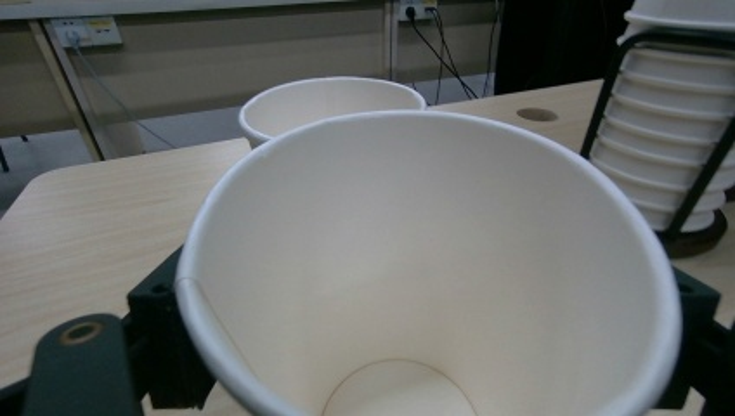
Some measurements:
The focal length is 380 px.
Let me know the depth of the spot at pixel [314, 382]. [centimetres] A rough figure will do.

The camera is 13 centimetres from the spot at pixel [314, 382].

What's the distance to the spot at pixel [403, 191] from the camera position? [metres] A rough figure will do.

Its depth is about 0.12 metres.

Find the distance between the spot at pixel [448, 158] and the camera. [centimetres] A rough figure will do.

Roughly 11 centimetres from the viewpoint.

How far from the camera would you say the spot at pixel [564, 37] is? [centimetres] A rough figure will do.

Roughly 121 centimetres.

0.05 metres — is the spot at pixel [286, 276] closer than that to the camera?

No.

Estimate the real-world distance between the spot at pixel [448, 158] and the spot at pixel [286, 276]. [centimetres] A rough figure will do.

roughly 6 centimetres

